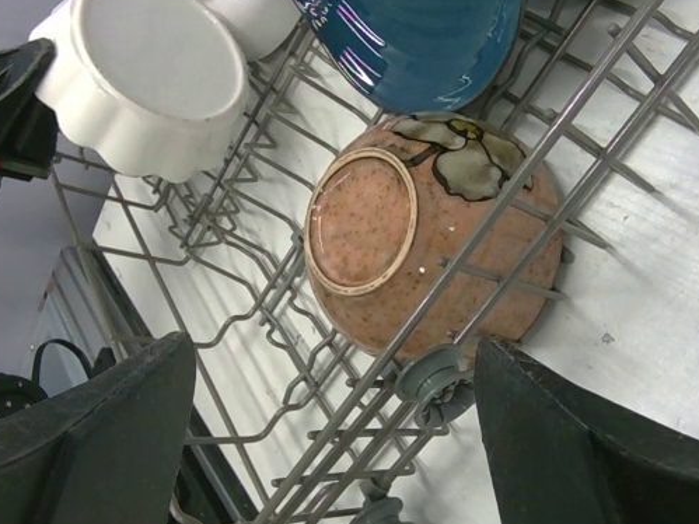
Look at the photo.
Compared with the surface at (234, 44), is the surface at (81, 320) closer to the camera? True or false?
false
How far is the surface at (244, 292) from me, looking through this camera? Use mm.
445 mm
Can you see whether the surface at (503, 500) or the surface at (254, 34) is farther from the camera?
the surface at (254, 34)
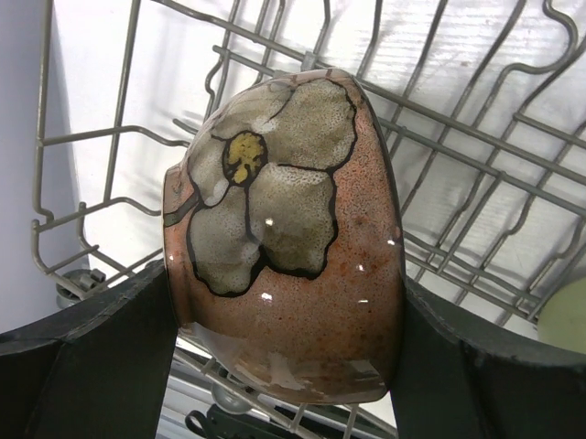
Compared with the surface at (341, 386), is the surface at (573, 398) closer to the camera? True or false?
true
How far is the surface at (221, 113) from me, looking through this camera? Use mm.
125 mm
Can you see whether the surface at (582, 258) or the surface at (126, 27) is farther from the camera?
the surface at (126, 27)
